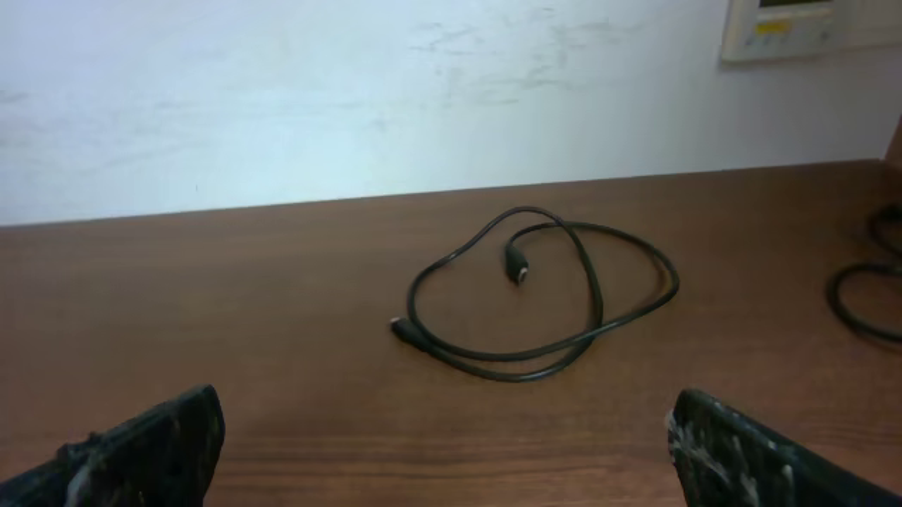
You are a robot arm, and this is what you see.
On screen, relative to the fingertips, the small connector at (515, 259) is higher.
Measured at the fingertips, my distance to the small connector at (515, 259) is 13.8 inches.
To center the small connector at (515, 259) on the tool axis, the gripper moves 2.5 inches to the right and 4.7 inches down.
